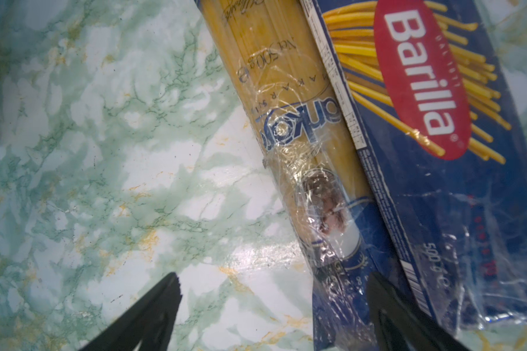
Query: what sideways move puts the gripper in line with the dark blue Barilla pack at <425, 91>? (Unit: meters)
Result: Something like 0.075 m right.
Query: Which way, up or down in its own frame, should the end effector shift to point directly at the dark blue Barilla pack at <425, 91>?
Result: For pointing at the dark blue Barilla pack at <425, 91>, the required vertical shift in gripper coordinates is up.
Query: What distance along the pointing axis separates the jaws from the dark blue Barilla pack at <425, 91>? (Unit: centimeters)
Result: 3.8 cm in the pointing direction.
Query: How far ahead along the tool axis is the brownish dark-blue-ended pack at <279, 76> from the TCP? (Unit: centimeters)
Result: The brownish dark-blue-ended pack at <279, 76> is 7.0 cm ahead.
